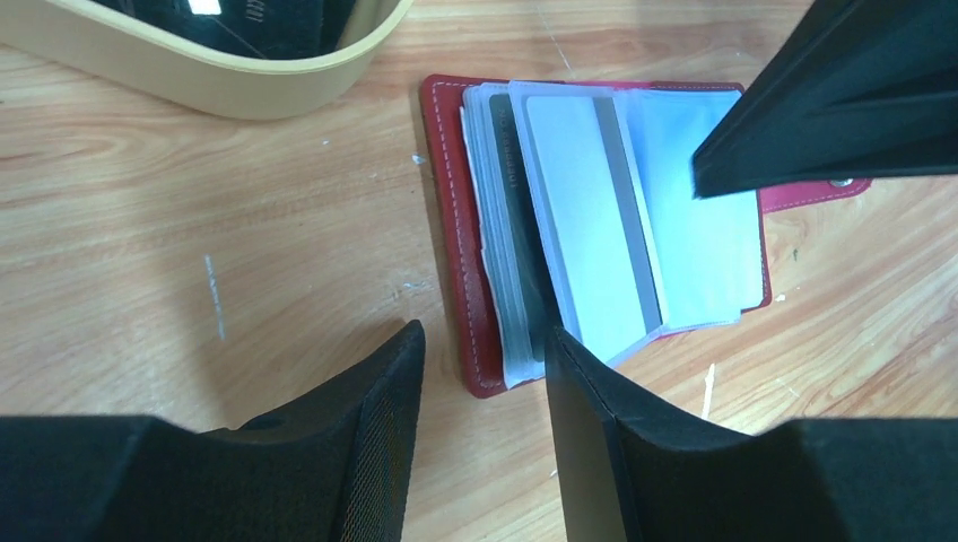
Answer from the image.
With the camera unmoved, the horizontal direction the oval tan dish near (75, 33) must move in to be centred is right.
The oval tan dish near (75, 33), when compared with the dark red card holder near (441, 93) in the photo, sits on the left.
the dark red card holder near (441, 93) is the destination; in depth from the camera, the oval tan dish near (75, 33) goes farther
